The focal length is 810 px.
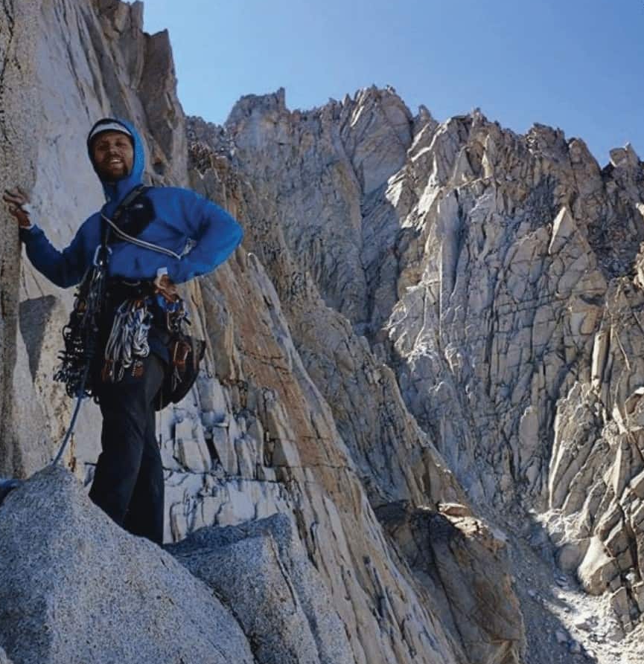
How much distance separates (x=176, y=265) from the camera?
156 inches

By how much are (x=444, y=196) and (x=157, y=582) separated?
45207mm

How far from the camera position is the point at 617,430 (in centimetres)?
3415

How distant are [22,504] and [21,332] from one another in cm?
271

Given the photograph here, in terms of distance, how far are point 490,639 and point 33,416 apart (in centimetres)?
1782

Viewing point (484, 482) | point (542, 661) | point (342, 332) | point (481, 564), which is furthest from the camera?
point (484, 482)

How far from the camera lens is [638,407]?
109 ft

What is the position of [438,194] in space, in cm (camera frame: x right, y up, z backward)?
(687, 815, -4816)

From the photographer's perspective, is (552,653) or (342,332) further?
(342,332)

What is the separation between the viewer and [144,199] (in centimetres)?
407

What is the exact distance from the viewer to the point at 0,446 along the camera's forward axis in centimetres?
390

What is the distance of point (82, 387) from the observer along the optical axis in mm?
3676

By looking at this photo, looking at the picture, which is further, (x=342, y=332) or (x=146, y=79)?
(x=342, y=332)

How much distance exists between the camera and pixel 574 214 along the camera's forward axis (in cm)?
4656

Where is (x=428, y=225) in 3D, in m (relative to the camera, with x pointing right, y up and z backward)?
(6.27, 6.27, -47.91)

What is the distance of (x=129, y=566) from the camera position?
2905mm

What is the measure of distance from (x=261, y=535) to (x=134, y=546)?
77 cm

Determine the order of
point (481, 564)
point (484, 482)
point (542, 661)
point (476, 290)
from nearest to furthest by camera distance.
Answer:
point (481, 564) < point (542, 661) < point (484, 482) < point (476, 290)

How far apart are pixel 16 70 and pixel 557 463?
33749 millimetres

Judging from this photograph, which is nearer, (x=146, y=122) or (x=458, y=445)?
(x=146, y=122)

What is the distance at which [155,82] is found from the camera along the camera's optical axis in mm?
22178

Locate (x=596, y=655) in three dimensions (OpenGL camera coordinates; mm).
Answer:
(8850, -10433, -26247)

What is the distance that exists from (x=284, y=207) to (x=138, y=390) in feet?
167
